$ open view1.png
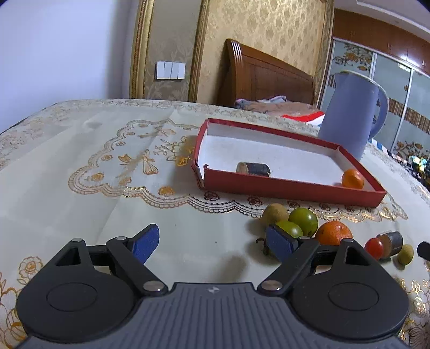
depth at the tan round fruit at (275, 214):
18.7 cm.
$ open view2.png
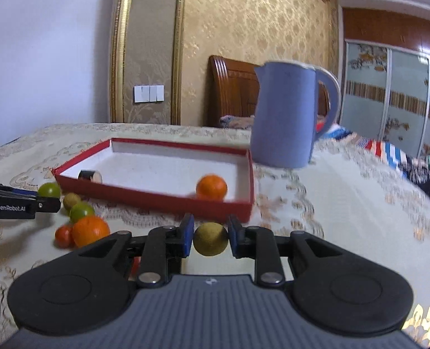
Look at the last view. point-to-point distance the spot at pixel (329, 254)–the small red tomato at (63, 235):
24.2 cm.
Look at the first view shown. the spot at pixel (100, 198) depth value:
20.0 cm.
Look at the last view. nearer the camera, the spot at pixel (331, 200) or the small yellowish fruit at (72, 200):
The small yellowish fruit at (72, 200).
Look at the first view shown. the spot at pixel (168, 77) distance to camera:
90.6 cm.
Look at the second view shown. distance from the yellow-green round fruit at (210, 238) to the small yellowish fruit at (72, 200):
21.7 cm.
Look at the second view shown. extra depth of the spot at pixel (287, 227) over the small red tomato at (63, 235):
7.5 cm.
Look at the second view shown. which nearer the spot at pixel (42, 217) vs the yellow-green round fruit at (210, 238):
The yellow-green round fruit at (210, 238).
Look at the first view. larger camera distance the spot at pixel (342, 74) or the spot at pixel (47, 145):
The spot at pixel (342, 74).
